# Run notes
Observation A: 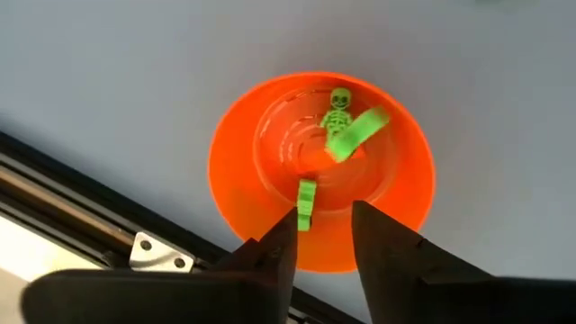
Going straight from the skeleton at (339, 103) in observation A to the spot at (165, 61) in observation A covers 12 centimetres.
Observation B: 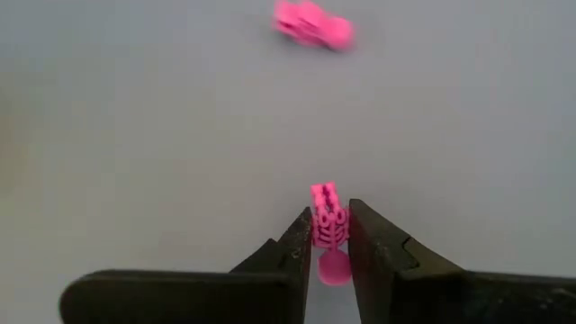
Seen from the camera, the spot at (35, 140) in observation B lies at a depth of 14 centimetres.
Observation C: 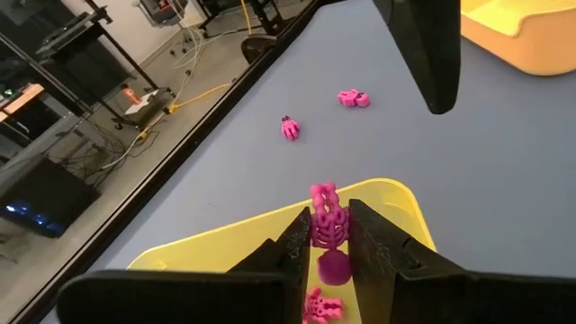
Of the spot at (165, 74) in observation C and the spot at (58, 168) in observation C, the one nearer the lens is the spot at (58, 168) in observation C.
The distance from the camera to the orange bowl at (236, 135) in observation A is 18 centimetres.
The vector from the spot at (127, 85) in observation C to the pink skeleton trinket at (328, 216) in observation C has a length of 369 centimetres.
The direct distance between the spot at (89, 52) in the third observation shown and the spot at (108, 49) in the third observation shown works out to 30 centimetres.
